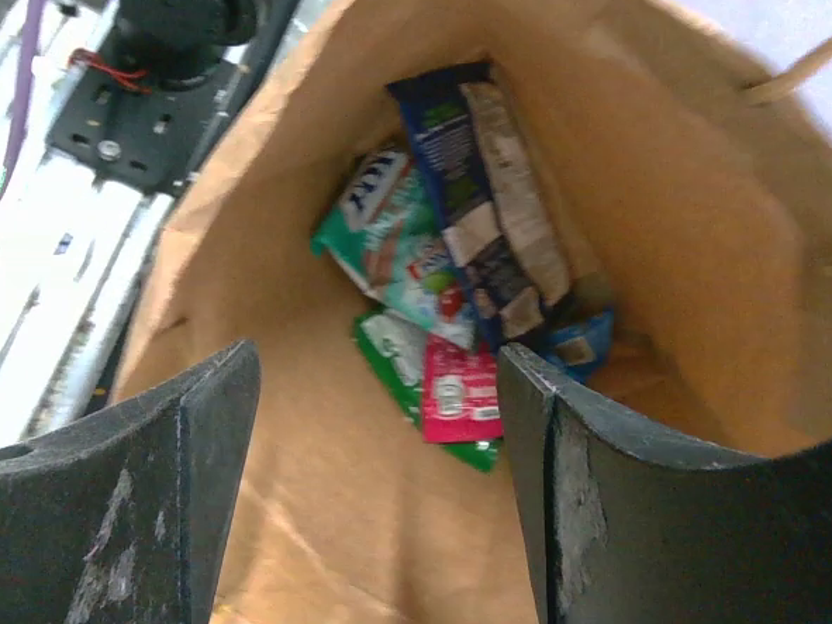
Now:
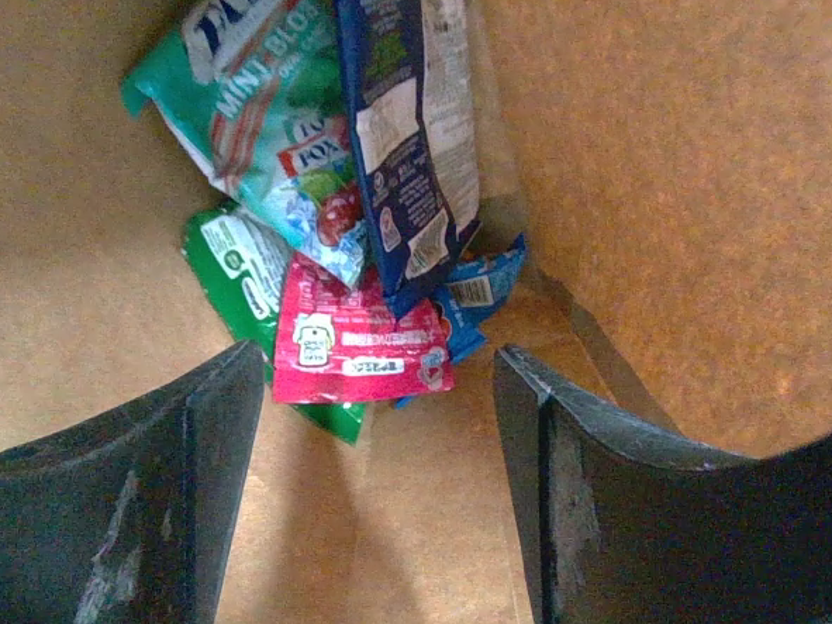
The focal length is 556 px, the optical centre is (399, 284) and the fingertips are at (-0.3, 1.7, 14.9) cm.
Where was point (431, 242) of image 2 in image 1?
[524, 311]
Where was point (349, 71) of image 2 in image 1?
[436, 206]
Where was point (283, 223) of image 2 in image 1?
[416, 312]
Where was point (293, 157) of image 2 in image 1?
[417, 267]
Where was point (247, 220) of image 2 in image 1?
[395, 318]
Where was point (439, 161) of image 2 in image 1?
[523, 254]
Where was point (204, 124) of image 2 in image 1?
[359, 257]
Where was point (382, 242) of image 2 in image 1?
[481, 313]
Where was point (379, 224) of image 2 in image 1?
[476, 300]
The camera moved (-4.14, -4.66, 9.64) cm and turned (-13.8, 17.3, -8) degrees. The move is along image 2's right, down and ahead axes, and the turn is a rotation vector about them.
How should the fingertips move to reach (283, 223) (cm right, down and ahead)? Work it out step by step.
Match in image 1: (416, 312)
Lens distortion: small
Without the rotation = (416, 312) rotated by (13.8, -17.3, 8) degrees = (248, 165)
Parallax in y = 165 − 223 = -58 px
Pixels from centre = 165 − 284 = -119 px
Depth = (focal length × move down − pixels from centre × move ahead) ÷ parallax = (556 × (-4.66) − (-119) × 9.64) ÷ (-58) = (-2590.96 − (-1147.16)) ÷ (-58) = -1443.8 ÷ (-58) = 24.9 cm
Right of the camera = (x − centre x) × depth ÷ focal length = (283 − 399) × 24.9 ÷ 556 = -5.2 cm
Down from the camera = (y − centre y) × depth ÷ focal length = (223 − 284) × 24.9 ÷ 556 = -2.7 cm
Offset = (right, down, depth) − fingertips = (-5.2, -2.7, 24.9) − (-0.3, 1.7, 14.9) = (-4.9, -4.4, 10.0) cm
Is that point where the fingertips would close? no
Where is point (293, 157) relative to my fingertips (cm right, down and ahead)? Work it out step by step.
Match in image 1: (417, 267)
Lens distortion: small
Without the rotation = (417, 267) rotated by (13.8, -17.3, 8) degrees = (255, 116)
Parallax in y = 116 − 157 = -41 px
Pixels from centre = 116 − 284 = -168 px
Depth = (focal length × move down − pixels from centre × move ahead) ÷ parallax = (556 × (-4.66) − (-168) × 9.64) ÷ (-41) = (-2590.96 − (-1619.52)) ÷ (-41) = -971.44 ÷ (-41) = 23.7 cm
Right of the camera = (x − centre x) × depth ÷ focal length = (293 − 399) × 23.7 ÷ 556 = -4.5 cm
Down from the camera = (y − centre y) × depth ÷ focal length = (157 − 284) × 23.7 ÷ 556 = -5.4 cm
Offset = (right, down, depth) − fingertips = (-4.5, -5.4, 23.7) − (-0.3, 1.7, 14.9) = (-4.2, -7.1, 8.8) cm
Is that point where the fingertips would close? no
